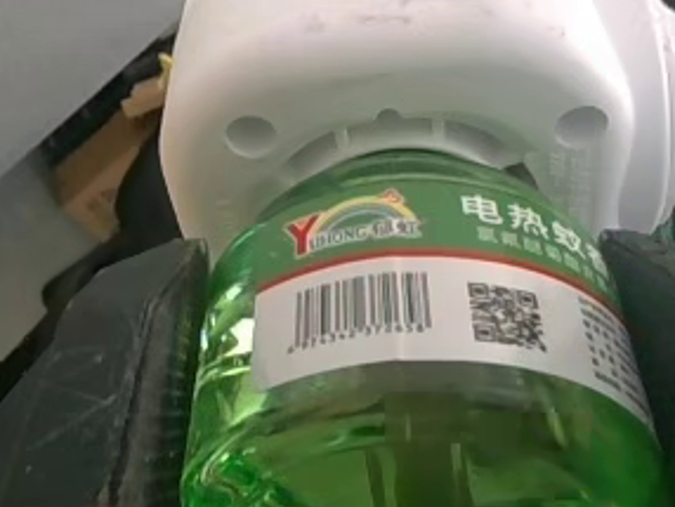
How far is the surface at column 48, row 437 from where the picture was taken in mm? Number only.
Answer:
65
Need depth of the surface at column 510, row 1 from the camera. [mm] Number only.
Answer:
91
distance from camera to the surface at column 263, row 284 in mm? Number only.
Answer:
78
